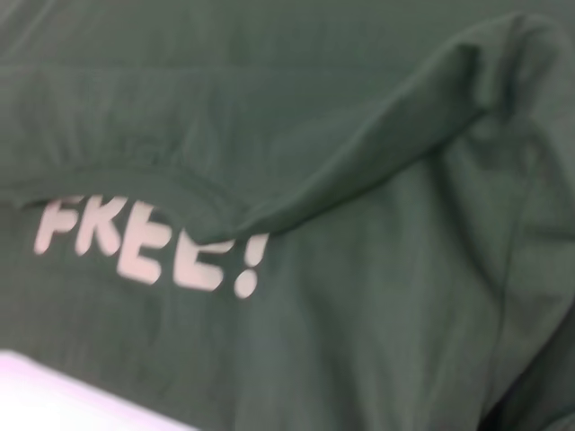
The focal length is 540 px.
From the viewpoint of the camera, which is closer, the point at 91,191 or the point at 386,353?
the point at 386,353

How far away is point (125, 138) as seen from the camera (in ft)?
1.10

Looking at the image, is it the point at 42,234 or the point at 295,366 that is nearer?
the point at 295,366

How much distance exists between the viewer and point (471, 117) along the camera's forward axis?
24.4 centimetres

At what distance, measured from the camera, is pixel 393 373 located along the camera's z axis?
225 millimetres

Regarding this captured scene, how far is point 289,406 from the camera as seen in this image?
24.0 cm

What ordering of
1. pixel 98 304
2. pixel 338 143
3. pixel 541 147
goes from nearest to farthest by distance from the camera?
pixel 541 147 → pixel 338 143 → pixel 98 304

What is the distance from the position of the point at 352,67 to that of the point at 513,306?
0.14 meters

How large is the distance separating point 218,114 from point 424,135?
0.398ft

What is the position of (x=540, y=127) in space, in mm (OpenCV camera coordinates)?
(103, -37, 228)

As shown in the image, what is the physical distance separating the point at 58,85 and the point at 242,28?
0.478 feet

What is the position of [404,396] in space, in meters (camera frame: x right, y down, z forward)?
(0.045, 0.072, 0.220)

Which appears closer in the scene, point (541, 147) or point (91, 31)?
point (541, 147)

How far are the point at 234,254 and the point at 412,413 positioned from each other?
0.12 metres

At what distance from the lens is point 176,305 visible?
288 mm

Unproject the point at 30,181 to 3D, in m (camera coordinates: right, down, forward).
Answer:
(-0.174, -0.023, 0.365)

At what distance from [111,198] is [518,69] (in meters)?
0.23

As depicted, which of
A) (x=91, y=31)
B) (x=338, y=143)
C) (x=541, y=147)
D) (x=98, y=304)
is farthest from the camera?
(x=91, y=31)

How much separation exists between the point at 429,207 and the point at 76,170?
0.748 feet

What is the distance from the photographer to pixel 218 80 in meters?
0.32

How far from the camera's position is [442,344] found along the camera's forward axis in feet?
0.72

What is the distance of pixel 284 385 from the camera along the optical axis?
9.61 inches

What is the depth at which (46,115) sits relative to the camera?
37.3 cm
